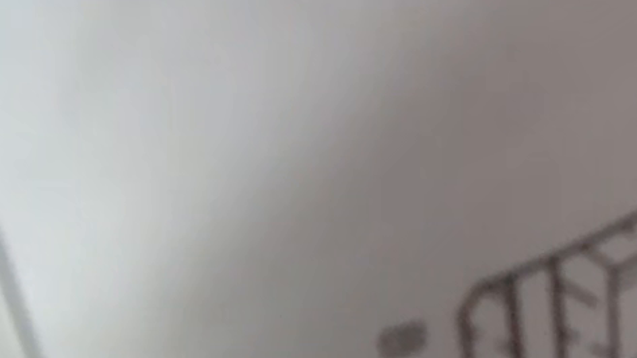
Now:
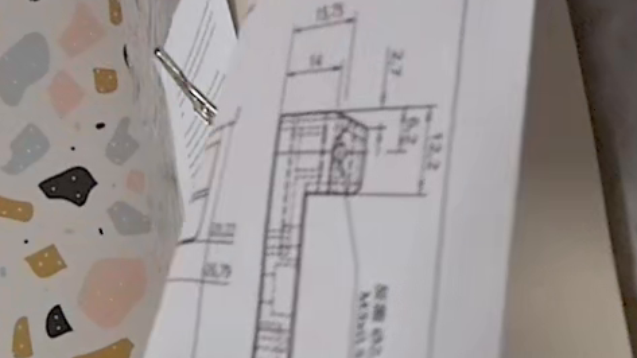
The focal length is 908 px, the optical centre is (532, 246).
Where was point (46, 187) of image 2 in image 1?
out of view
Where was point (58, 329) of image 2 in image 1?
out of view
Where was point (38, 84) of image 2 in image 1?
out of view
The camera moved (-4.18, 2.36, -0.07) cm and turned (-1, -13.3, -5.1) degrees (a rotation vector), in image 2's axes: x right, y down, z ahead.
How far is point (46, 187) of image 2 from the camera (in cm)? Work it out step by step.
In image 1: out of view, so can't triangulate
Estimated depth ≈ 78.8 cm
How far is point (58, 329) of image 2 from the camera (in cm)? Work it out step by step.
In image 1: out of view, so can't triangulate
Estimated depth ≈ 79.2 cm
